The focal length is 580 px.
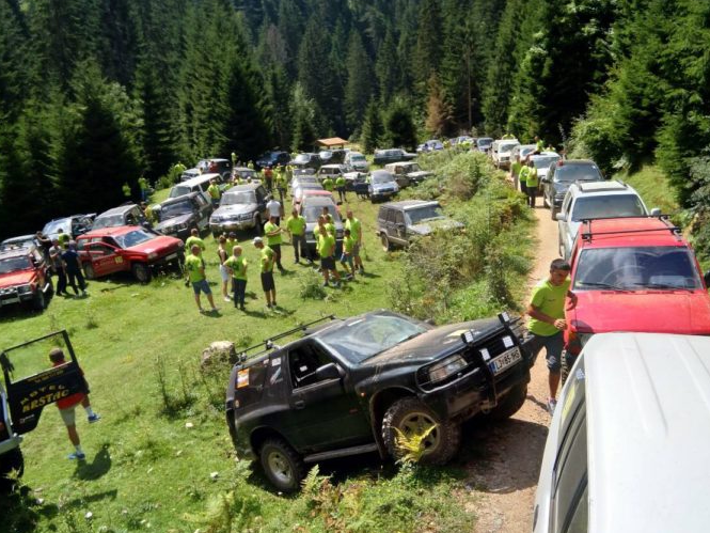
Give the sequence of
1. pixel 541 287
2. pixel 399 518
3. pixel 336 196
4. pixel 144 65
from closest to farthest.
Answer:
pixel 399 518
pixel 541 287
pixel 336 196
pixel 144 65

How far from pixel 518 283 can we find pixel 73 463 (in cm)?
943

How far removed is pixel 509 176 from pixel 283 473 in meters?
26.1

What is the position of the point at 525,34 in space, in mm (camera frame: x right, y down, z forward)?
(13170, -17866, 44982)

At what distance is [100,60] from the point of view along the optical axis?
229 ft

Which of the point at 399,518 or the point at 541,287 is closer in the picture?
the point at 399,518

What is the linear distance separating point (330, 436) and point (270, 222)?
12.0 meters

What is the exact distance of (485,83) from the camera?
6981 cm

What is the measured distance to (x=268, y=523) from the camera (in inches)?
253

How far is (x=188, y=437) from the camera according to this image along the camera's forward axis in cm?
945

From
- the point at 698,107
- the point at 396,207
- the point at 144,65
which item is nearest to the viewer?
the point at 698,107

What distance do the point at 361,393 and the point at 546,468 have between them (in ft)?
9.01

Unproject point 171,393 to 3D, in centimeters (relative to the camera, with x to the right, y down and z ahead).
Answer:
(-345, 239, 1081)

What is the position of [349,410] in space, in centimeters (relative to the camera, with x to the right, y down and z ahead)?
(-6, 159, 634)

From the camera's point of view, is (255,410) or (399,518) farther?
(255,410)

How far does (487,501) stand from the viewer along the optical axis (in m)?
5.54

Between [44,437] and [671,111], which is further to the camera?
[671,111]

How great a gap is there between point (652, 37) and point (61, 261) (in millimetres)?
21909

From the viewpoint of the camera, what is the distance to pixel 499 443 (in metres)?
6.57

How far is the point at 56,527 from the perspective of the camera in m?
7.34

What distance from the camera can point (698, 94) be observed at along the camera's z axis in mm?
16031

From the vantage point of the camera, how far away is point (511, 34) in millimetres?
59804

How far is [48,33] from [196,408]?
217 feet
